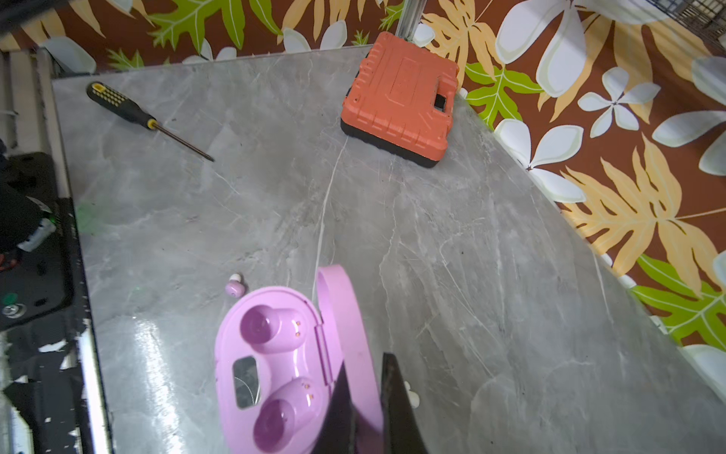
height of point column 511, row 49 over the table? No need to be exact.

11 centimeters

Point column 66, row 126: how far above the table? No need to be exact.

0 centimeters

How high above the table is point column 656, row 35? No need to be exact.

24 centimeters

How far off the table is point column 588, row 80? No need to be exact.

16 centimeters

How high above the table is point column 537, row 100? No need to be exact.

8 centimeters

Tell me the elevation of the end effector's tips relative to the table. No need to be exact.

23 centimeters

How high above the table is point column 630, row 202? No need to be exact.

8 centimeters

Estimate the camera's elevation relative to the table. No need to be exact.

33 centimeters

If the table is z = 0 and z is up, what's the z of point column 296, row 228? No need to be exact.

0 centimeters

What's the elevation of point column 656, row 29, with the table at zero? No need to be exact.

24 centimeters

